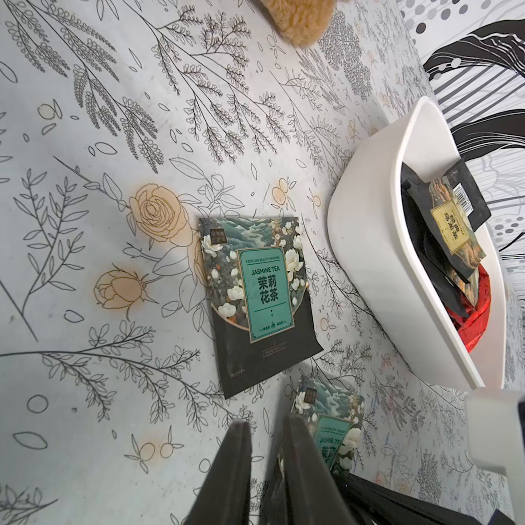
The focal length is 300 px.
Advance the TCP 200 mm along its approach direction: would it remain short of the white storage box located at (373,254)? no
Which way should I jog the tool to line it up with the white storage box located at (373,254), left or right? right
